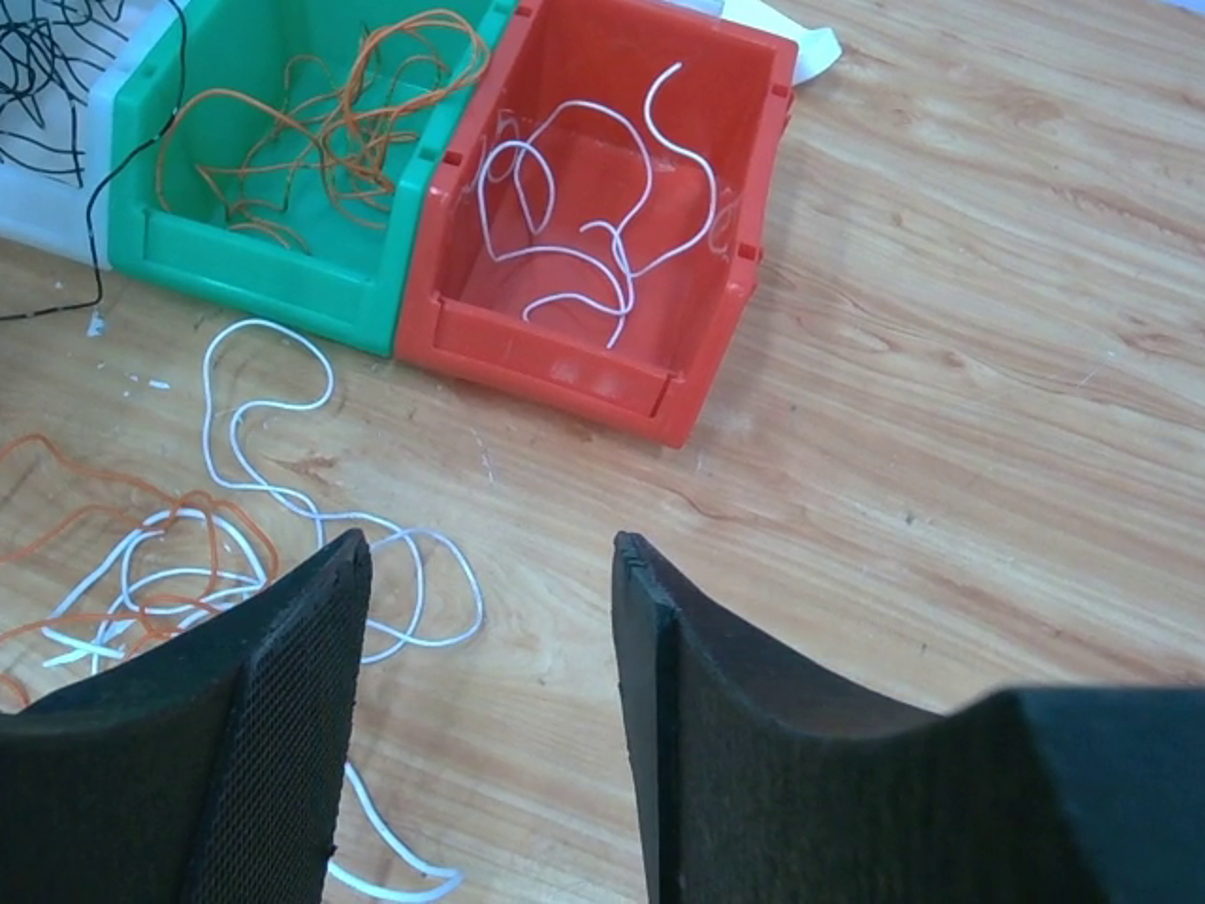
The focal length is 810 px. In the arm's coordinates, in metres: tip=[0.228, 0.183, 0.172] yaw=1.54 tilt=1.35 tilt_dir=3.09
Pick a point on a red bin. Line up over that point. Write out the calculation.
Red bin: at (624, 55)
Where the gripper would land: (472, 706)
Gap right in the image ≈ 0.056 m
Gap up in the image ≈ 0.271 m
Image right, in the arm's axes = (cos(yaw), sin(yaw)) = (cos(1.54), sin(1.54)) = (0.031, 1.000)
Image up, in the arm's axes = (-sin(yaw), cos(yaw)) = (-1.000, 0.031)
Move = gap right × image right + gap up × image up = 0.056 × (0.031, 1.000) + 0.271 × (-1.000, 0.031) = (-0.269, 0.064) m
Goal = tip + move = (0.228, 0.183) + (-0.269, 0.064) = (-0.041, 0.247) m
Distance to move = √((-0.269)² + 0.064²) = 0.277 m
Lined up already (within 0.02 m)? 0.277 ≥ 0.02, so no
